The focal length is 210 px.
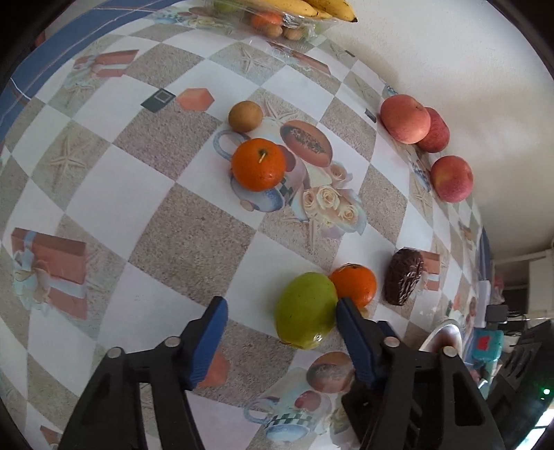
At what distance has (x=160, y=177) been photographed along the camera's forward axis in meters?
0.125

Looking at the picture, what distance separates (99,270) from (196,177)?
9.4 centimetres

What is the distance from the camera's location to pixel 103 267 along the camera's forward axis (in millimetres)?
102

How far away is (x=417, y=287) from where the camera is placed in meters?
0.216

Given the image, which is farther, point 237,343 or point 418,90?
point 418,90

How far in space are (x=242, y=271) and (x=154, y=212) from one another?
7.3 centimetres

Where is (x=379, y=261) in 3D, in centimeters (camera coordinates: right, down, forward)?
(9.7, 1.7, 19.3)

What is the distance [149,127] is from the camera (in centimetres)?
12.3

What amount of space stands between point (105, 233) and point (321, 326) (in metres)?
0.151

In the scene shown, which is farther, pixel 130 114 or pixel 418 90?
pixel 418 90

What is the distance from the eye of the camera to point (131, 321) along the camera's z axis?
10.5 cm

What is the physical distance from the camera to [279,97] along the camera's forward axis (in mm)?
170

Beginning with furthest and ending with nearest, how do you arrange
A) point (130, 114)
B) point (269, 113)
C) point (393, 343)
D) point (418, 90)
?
point (418, 90) > point (269, 113) > point (130, 114) > point (393, 343)

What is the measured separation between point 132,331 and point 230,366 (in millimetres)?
70

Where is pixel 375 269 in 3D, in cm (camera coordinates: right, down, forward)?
(9.2, 2.5, 19.0)

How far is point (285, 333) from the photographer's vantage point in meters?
0.118

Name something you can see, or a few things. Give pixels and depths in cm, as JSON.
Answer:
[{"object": "green fruit", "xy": [306, 311], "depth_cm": 11.7}, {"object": "table", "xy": [114, 207], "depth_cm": 11.0}]

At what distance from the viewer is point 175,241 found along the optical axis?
4.93 inches
